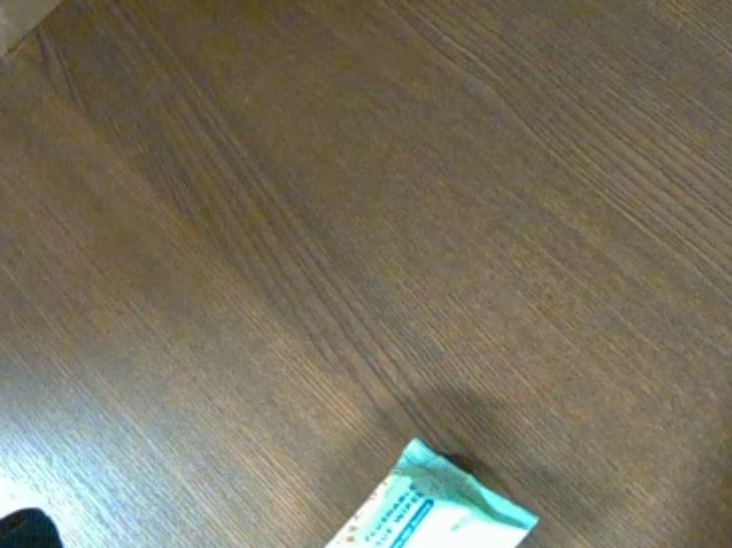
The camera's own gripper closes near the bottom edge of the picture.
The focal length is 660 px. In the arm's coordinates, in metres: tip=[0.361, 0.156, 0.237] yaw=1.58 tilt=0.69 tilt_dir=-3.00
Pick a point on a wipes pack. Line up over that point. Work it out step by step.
Wipes pack: at (432, 530)
Going straight down, the gripper lands at: (474, 491)
Offset right in the picture ~ -0.018 m
Offset up in the picture ~ -0.017 m
Picture right, in the arm's axes = (cos(yaw), sin(yaw)) = (cos(1.58), sin(1.58)) = (-0.009, 1.000)
Picture up, in the arm's axes = (-sin(yaw), cos(yaw)) = (-1.000, -0.009)
Move = offset right * picture right + offset up * picture up = -0.018 * (-0.009, 1.000) + (-0.017) * (-1.000, -0.009) = (0.017, -0.018) m
Target = tip + move = (0.361, 0.156) + (0.017, -0.018) = (0.378, 0.138) m
Distance to move = sqrt(0.017**2 + (-0.018)**2) = 0.025 m
Lined up already (within 0.02 m)? 0.025 >= 0.02, so no
